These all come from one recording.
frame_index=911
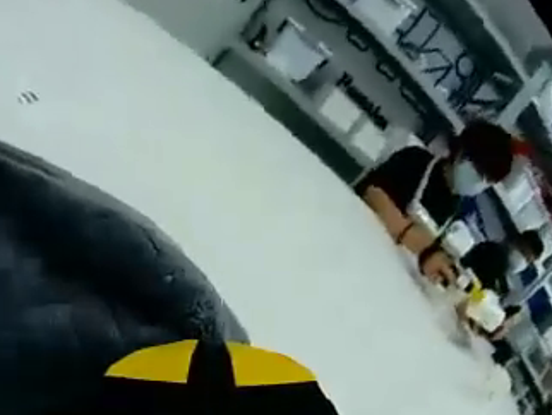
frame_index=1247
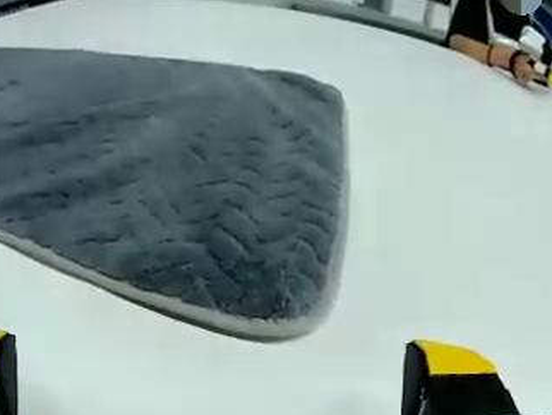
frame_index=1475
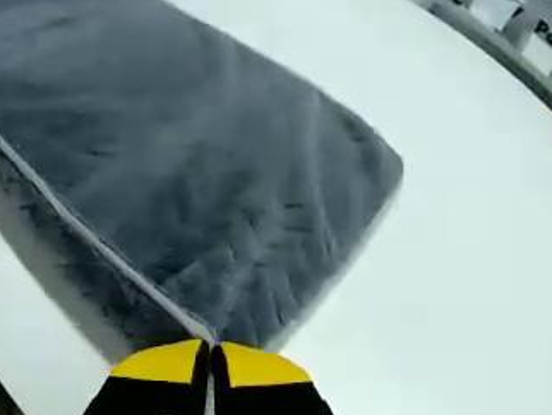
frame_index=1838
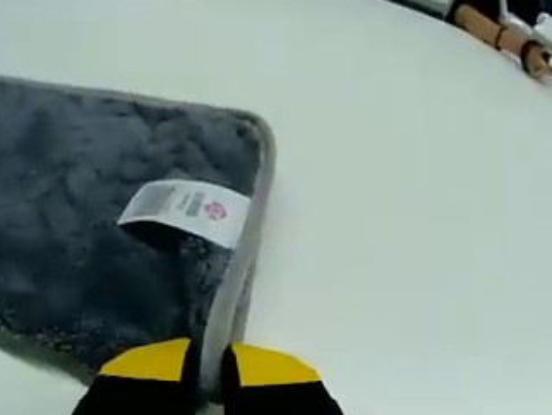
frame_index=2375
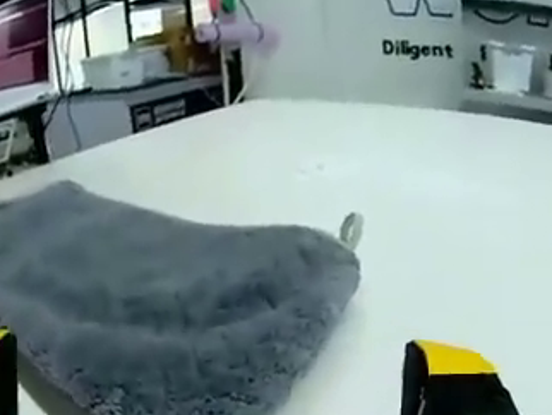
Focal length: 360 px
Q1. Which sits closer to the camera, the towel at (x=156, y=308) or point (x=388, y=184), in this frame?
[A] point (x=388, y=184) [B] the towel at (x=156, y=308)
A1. [B]

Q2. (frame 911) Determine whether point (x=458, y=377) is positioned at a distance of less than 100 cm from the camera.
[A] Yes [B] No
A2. [A]

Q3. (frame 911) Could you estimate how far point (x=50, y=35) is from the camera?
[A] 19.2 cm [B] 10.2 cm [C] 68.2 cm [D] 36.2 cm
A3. [D]

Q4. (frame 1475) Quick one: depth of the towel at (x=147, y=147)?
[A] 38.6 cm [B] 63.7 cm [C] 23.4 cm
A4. [C]

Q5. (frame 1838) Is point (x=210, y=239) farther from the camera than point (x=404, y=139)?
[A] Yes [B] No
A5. [B]

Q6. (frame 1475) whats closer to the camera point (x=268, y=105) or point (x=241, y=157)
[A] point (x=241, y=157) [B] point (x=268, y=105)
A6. [A]

